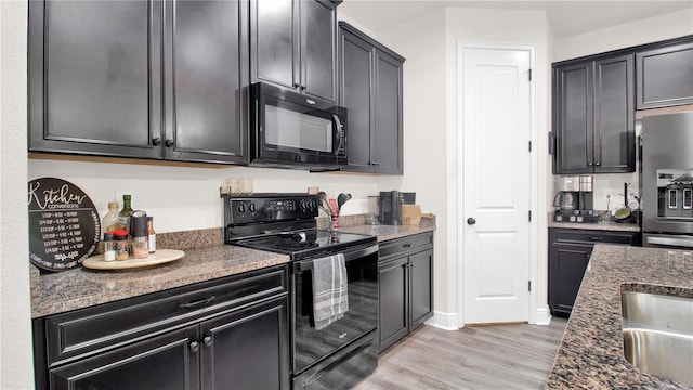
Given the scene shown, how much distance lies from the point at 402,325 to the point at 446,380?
55 cm

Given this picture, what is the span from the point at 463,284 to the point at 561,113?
6.71 feet

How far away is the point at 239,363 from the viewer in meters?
1.47

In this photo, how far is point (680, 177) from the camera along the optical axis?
2.73 meters

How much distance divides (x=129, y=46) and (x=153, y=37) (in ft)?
0.37

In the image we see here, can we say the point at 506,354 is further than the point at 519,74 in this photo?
No

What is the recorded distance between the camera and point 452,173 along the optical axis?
305 centimetres

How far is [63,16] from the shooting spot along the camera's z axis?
1213 millimetres

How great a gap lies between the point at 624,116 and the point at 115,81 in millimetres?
4014

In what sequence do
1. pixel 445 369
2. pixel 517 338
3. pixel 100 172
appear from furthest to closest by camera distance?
pixel 517 338 > pixel 445 369 > pixel 100 172

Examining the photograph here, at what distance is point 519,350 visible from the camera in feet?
8.53

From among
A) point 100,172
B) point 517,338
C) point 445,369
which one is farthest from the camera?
point 517,338

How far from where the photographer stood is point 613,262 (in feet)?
4.77

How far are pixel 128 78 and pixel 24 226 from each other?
909mm

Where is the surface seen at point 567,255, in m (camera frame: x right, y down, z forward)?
(2.07, 0.56, 3.16)

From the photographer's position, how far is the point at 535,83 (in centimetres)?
304

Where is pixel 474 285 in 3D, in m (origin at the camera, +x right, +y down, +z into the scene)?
(1.16, 0.82, 3.06)

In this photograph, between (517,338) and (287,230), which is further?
(517,338)

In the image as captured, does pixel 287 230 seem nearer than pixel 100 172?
No

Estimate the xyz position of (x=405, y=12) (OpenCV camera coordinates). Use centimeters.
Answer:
(54, -167, 308)

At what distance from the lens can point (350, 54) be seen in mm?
2652

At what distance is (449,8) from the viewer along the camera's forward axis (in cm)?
299

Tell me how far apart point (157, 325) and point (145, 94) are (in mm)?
937
